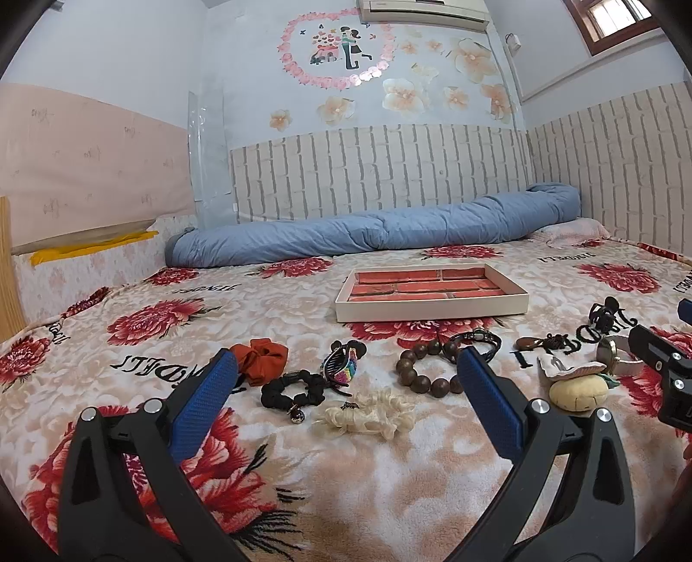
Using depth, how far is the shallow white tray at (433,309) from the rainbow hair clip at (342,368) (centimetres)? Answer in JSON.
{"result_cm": 19}
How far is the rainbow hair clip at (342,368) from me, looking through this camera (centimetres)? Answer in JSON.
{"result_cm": 28}
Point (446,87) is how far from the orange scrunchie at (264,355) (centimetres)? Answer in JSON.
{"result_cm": 166}
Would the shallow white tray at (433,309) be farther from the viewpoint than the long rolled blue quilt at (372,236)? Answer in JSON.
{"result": false}
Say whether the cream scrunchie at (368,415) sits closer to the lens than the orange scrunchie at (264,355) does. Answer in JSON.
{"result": true}
